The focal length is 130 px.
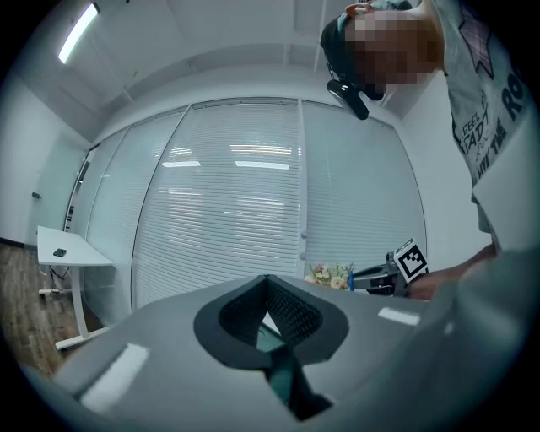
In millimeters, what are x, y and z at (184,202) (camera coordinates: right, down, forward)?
(-521, -72, 719)

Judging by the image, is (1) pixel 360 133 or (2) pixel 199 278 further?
(1) pixel 360 133

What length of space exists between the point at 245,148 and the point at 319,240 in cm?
73.6

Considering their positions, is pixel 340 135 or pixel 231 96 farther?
pixel 231 96

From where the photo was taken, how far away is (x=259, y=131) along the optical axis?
84.9 cm

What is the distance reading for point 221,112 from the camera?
93.9cm

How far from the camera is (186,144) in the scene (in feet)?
2.77

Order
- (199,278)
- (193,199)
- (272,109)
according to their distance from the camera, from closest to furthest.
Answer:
(199,278), (193,199), (272,109)

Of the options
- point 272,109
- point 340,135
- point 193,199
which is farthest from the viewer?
point 272,109

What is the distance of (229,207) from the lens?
0.70 metres

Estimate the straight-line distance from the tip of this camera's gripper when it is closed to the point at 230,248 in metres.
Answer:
0.59

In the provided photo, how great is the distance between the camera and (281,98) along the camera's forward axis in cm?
95.7

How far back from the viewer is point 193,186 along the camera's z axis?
29.28 inches

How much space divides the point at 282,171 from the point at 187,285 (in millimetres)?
870

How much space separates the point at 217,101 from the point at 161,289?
1661 millimetres

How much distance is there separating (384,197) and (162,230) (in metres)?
1.50

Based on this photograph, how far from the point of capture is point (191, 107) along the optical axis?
1.00m

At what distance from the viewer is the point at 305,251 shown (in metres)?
0.62

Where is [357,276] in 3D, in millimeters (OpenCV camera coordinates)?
(232, 162, 269)

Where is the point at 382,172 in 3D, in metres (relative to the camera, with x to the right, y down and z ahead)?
(0.876, -0.311, 0.747)

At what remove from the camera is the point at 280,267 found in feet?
2.01

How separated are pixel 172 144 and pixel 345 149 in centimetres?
138.4

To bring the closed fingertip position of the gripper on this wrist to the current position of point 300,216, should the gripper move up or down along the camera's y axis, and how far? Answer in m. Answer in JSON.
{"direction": "up", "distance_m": 0.038}

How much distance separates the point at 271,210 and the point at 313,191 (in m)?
0.28

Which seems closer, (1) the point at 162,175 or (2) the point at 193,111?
(1) the point at 162,175

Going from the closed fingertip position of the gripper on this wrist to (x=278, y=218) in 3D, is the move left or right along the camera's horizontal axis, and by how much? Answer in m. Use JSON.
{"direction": "right", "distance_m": 0.054}

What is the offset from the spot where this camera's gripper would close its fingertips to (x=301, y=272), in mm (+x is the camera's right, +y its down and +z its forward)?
(163, 238, 478)
